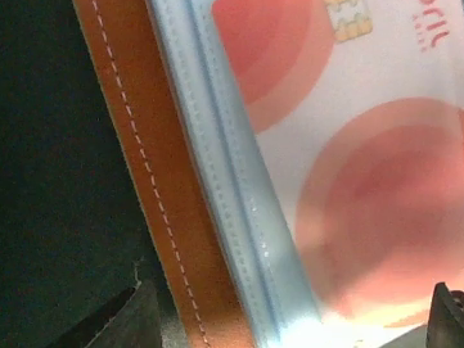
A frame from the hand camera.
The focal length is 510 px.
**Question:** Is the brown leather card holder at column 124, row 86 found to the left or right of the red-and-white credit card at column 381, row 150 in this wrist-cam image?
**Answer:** left

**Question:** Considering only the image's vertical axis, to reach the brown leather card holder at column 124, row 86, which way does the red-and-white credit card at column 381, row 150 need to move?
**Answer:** up

